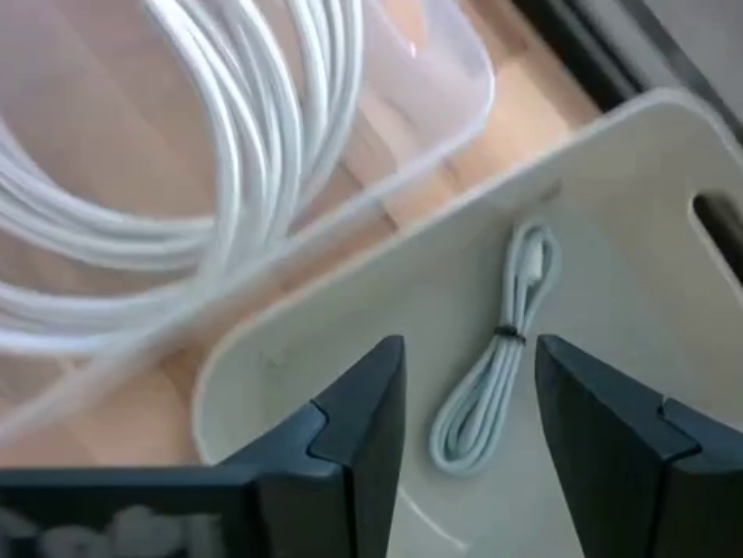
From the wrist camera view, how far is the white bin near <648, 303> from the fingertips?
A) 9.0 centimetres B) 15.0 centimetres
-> B) 15.0 centimetres
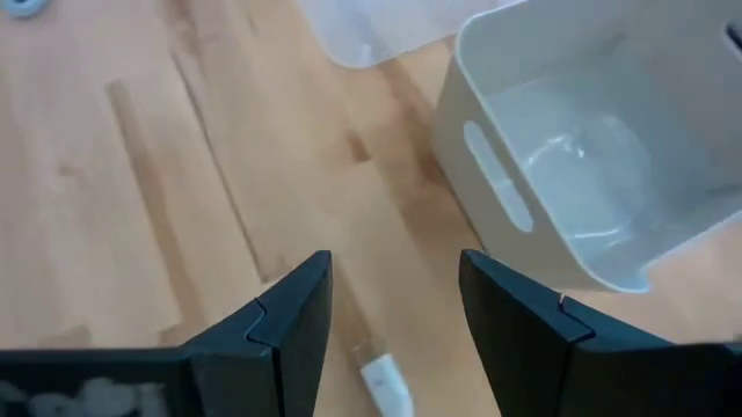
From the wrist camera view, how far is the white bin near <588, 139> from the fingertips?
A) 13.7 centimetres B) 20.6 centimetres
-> B) 20.6 centimetres
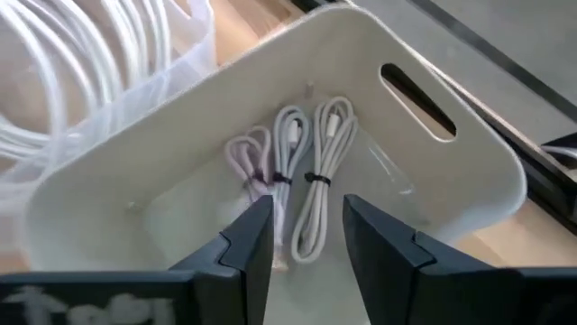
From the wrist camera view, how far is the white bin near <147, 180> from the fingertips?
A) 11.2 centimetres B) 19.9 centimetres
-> A) 11.2 centimetres
